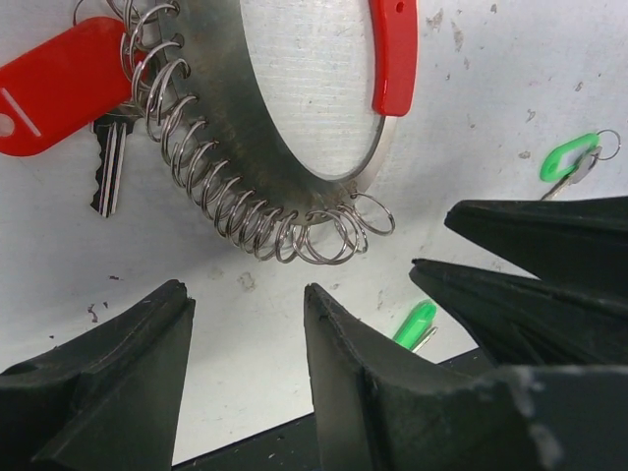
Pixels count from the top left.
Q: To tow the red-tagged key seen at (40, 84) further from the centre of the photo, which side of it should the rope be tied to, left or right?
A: Left
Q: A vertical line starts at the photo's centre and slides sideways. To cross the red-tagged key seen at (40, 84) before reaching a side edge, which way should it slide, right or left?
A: Left
